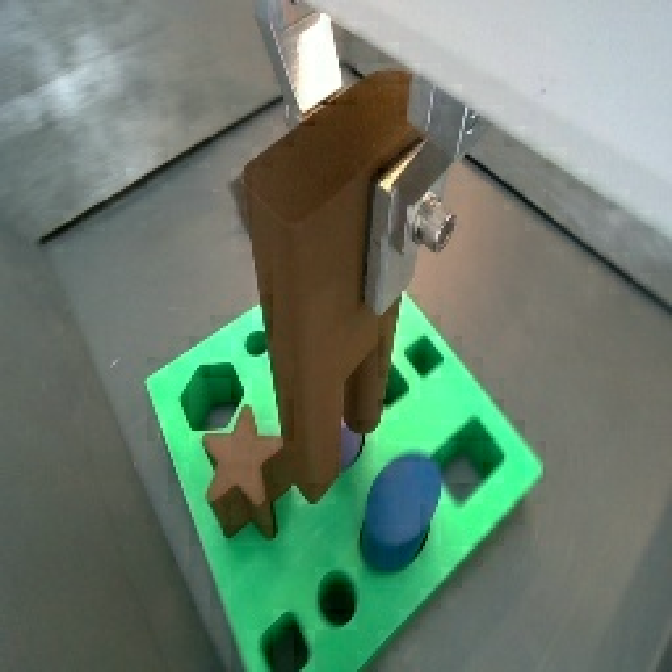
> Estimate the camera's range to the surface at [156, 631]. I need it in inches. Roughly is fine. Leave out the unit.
11
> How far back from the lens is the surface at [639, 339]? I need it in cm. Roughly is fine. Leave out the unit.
42
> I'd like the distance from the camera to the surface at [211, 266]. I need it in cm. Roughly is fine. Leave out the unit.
48
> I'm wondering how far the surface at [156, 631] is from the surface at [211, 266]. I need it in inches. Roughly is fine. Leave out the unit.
12
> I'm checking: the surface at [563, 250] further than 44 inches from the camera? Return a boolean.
false
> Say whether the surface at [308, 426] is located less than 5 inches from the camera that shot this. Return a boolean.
false
